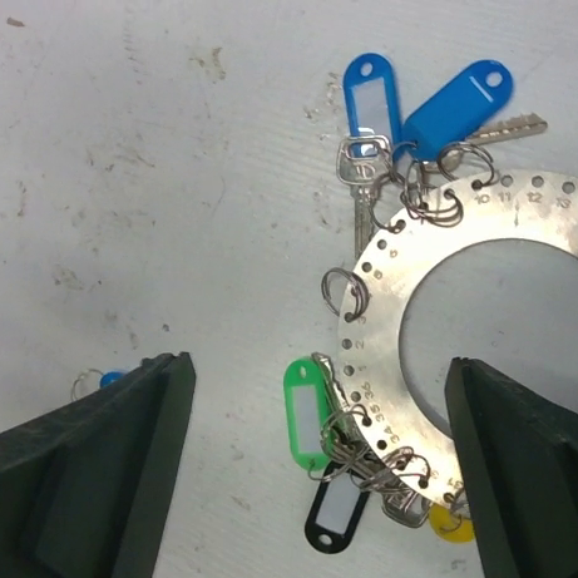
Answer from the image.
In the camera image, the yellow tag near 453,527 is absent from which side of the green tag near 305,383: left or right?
Left.
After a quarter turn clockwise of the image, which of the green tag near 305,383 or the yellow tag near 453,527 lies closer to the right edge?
The green tag.
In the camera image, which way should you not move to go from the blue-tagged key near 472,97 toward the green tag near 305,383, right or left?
Right.
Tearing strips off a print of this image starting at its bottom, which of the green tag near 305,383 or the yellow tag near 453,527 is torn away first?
The yellow tag.
